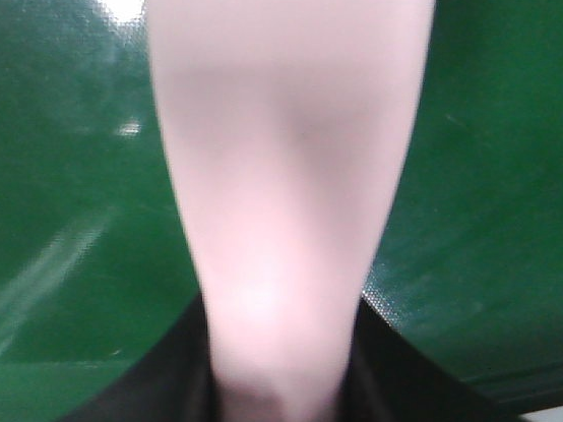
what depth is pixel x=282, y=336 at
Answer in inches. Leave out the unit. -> 3.4
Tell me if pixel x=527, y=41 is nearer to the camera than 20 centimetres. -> yep
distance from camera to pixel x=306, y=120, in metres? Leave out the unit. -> 0.075
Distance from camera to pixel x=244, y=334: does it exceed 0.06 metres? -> yep
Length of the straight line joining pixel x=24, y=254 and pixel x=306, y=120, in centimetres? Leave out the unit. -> 12.7
